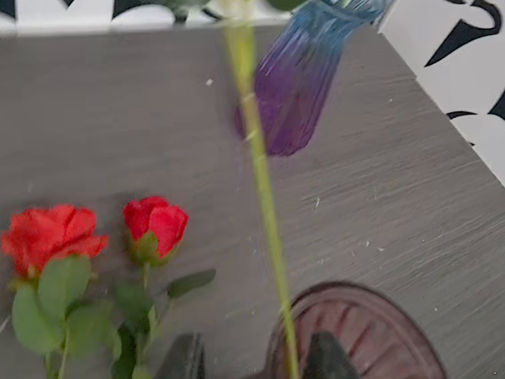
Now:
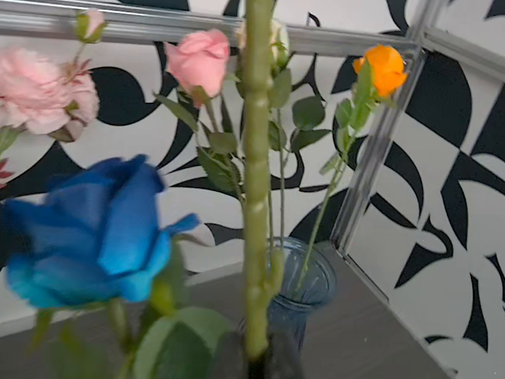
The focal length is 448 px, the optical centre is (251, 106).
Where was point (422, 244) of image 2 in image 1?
[467, 20]
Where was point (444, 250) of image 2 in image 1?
[491, 26]
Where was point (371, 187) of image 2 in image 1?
out of view
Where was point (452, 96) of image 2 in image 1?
out of view
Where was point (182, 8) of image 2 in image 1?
out of view
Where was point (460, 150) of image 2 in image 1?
out of view
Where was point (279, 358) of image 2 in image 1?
on the gripper
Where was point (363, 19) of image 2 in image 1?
out of view
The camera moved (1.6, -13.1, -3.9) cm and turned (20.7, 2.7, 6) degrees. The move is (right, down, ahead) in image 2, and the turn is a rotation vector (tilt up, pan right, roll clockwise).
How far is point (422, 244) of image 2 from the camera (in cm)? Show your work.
Same point in image 1: (467, 20)
Lens distortion: small, but non-square pixels can throw off triangulation
Depth by eye ≈ 84.3 cm
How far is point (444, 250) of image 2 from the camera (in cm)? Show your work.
Same point in image 1: (491, 26)
Lens distortion: small, but non-square pixels can throw off triangulation
Depth by eye ≈ 80.8 cm
